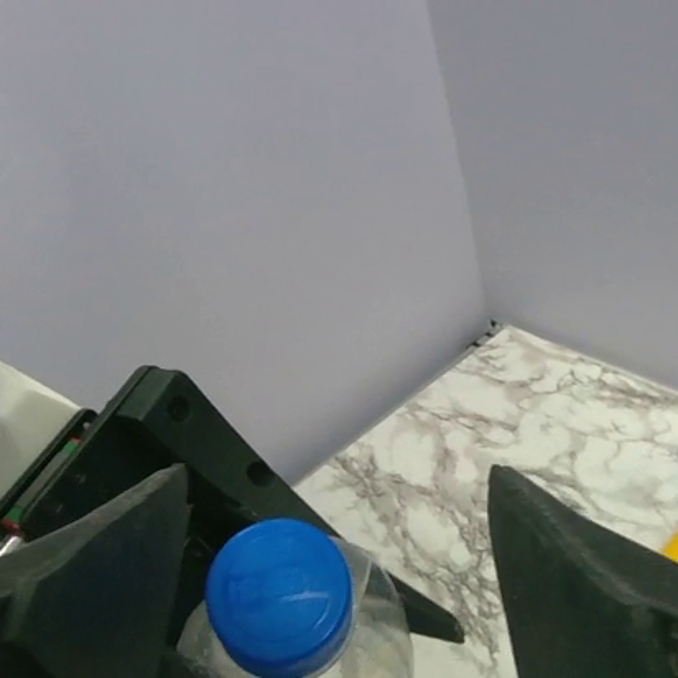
- distance left right from fingers to the blue cap (cm)? Use signs: + is right.
= -1
- Give me the depth of the blue cap. (Unit: cm)
= 13
